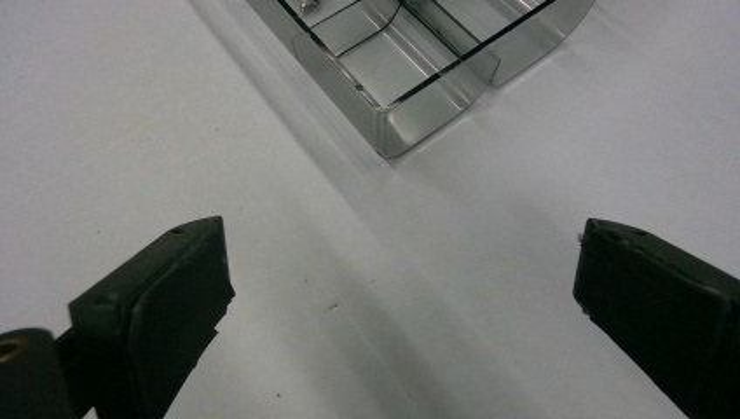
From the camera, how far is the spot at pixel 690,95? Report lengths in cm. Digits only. 17.6
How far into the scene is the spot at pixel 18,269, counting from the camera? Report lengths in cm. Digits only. 15.6
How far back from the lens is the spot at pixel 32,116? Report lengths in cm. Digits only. 18.1
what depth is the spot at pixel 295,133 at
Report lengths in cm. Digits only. 17.4
